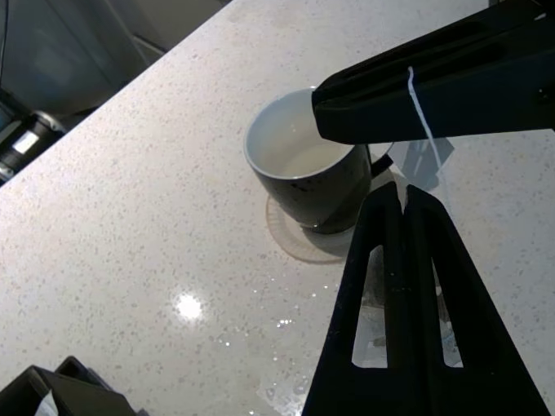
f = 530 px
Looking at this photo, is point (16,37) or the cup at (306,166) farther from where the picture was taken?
point (16,37)
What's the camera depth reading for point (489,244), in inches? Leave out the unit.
15.6
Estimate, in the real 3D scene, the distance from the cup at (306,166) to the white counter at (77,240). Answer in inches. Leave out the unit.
10.3
